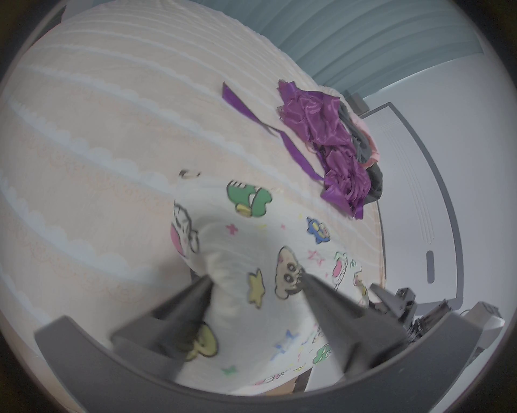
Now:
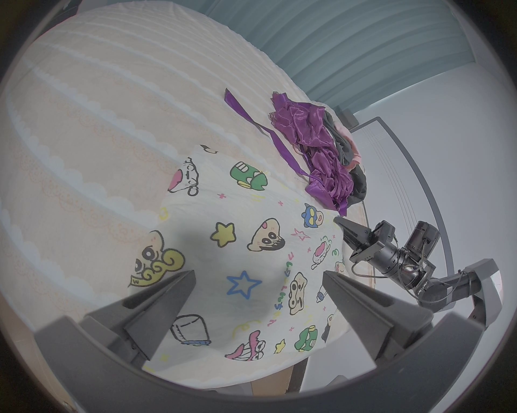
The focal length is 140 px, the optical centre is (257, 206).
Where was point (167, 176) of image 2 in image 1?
[159, 218]
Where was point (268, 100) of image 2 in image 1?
[274, 90]
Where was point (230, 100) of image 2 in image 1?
[229, 97]
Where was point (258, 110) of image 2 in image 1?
[264, 104]
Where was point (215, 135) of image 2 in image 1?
[214, 148]
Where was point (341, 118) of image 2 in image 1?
[351, 104]
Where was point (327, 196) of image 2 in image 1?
[343, 201]
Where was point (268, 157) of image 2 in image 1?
[279, 165]
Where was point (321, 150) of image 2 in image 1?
[338, 148]
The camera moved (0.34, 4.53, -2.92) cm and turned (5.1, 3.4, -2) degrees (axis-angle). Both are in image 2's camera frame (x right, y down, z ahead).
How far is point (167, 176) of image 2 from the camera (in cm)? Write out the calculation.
In image 1: (159, 218)
Lens distortion: too large to triangulate
Depth by eye ≈ 12.3 cm
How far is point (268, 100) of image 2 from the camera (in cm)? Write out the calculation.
In image 1: (274, 90)
Lens distortion: too large to triangulate
Depth by eye ≈ 34.7 cm
